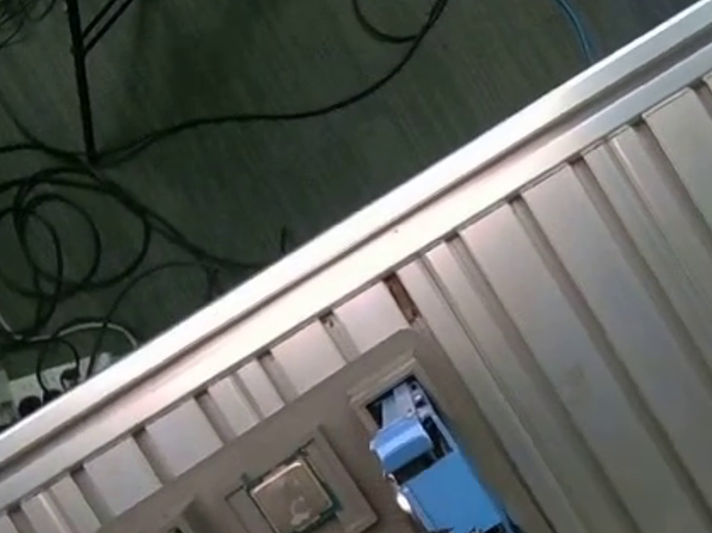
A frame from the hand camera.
Which 3D move takes the processor chip near [293, 496] to the grey fixture plate near [361, 377], stated as camera left/right, up/down and forward/back distances?
[A] 34 mm right, then 60 mm up, then 13 mm forward
[B] 34 mm left, then 60 mm up, then 13 mm forward
[C] 34 mm right, then 60 mm down, then 13 mm forward
[D] 34 mm left, then 60 mm down, then 13 mm forward
[A]
quick depth q: does the disk need to go farther from the cam or closer to the cam to get to the grey fixture plate near [361, 377]?
[A] closer
[B] farther
[B]
Where the processor chip is the reference, is the disk right or left of it in the photo?
[A] left
[B] right
[B]
The processor chip wider than 80 mm?
[A] No
[B] Yes
[A]
In the image, to move the disk to the grey fixture plate near [361, 377], is the direction down or up?
[A] down
[B] up
[B]
